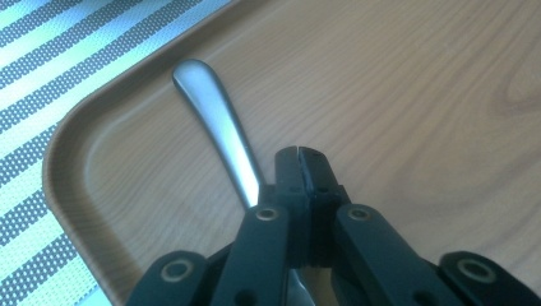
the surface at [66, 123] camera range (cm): 11
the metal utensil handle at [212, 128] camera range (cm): 10
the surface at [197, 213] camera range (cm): 11
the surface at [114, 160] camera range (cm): 12
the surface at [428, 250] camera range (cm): 11
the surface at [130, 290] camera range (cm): 9
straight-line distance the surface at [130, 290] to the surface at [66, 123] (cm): 7
